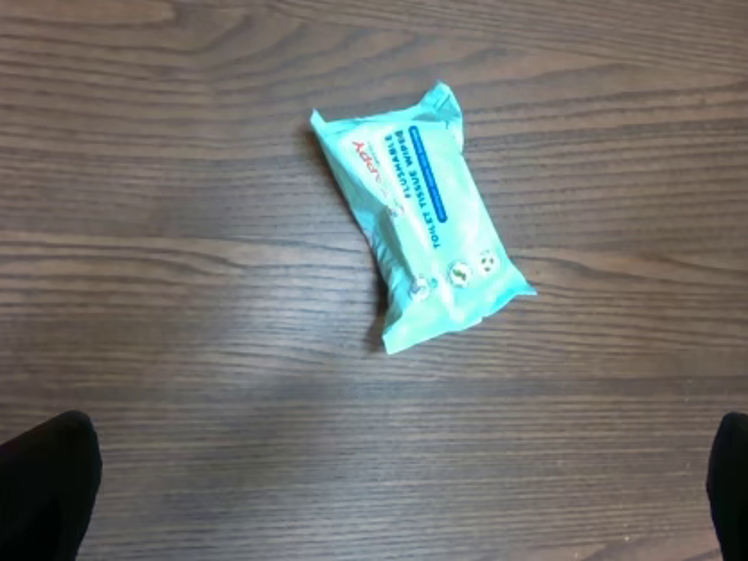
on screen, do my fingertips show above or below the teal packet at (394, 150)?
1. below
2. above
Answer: 1. below
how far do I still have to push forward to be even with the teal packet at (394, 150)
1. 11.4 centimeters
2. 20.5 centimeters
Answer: 2. 20.5 centimeters
